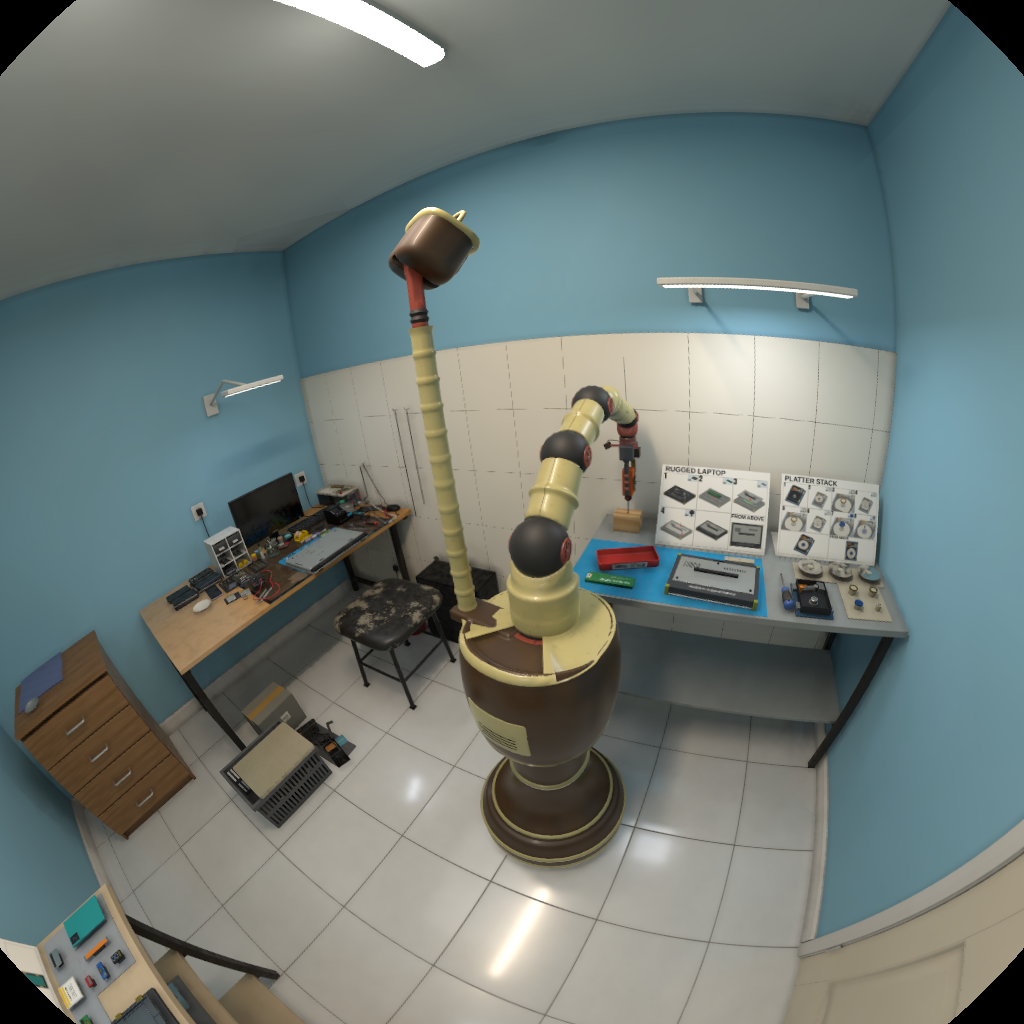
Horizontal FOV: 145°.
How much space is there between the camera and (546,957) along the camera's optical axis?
724 millimetres

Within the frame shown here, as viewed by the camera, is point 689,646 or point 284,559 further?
point 284,559

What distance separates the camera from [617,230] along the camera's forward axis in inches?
48.01

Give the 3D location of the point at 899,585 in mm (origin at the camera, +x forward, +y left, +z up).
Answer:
(888, -1280, -243)

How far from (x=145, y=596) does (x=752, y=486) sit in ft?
9.471

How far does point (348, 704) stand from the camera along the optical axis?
6.149 feet

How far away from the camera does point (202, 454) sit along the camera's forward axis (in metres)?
1.783

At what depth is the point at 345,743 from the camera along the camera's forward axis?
163.1 centimetres

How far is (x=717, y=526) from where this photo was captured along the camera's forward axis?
1.349m

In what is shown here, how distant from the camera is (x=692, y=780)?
1288 millimetres

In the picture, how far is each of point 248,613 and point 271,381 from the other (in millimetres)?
1023

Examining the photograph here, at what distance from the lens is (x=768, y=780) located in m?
1.177

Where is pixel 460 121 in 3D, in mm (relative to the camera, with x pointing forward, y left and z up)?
(971, 186, 1408)

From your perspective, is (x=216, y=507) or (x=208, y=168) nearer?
(x=208, y=168)

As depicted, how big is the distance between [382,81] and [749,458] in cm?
179.1

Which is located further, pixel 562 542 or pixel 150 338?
pixel 150 338

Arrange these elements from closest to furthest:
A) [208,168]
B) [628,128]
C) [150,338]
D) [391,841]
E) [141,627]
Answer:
[208,168]
[628,128]
[391,841]
[150,338]
[141,627]

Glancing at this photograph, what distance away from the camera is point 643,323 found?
1.343 m

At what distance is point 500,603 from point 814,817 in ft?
5.103

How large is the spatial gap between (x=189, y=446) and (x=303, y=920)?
2.294 metres

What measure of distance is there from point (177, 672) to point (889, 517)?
347.9cm

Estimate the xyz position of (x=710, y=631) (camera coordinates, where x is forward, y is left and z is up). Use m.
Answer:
(1.729, -0.952, -0.573)

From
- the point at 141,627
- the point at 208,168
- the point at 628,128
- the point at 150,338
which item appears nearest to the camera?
the point at 208,168
